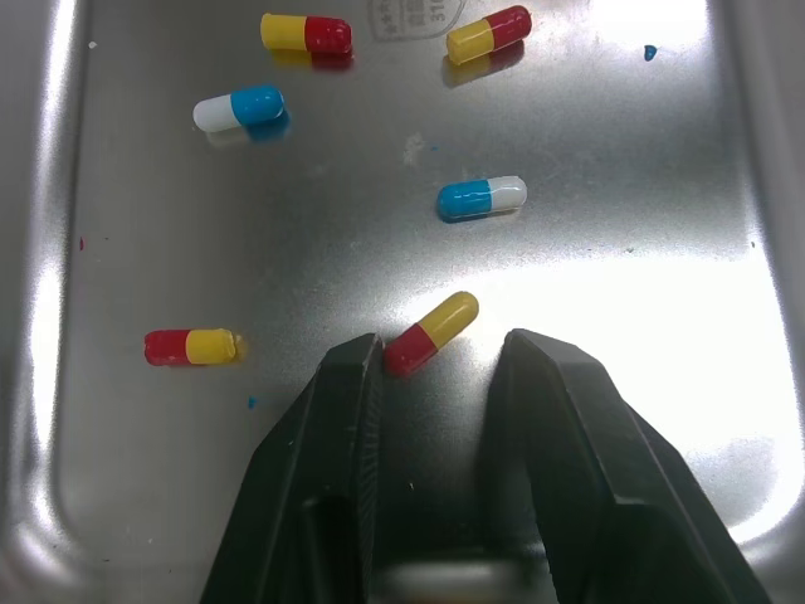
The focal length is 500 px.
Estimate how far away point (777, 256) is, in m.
0.099
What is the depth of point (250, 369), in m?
0.103
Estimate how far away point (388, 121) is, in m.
0.112
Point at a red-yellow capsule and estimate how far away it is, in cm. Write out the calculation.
Pixel: (445, 321)
Edge pixels: (386, 370), (474, 297)
Size in pixels = √((474 − 386)² + (370 − 297)²) = 114 px
Real size ≈ 2.3 cm
Depth = focal length × real size / size in pixels = 500 × 2.3 / 114 = 10.1 cm
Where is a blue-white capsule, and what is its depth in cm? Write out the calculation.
Pixel: (255, 106)
Edge pixels: (193, 118), (284, 100)
Size in pixels = √((284 − 193)² + (118 − 100)²) = 93 px
Real size ≈ 2.1 cm
Depth = focal length × real size / size in pixels = 500 × 2.1 / 93 = 11.3 cm
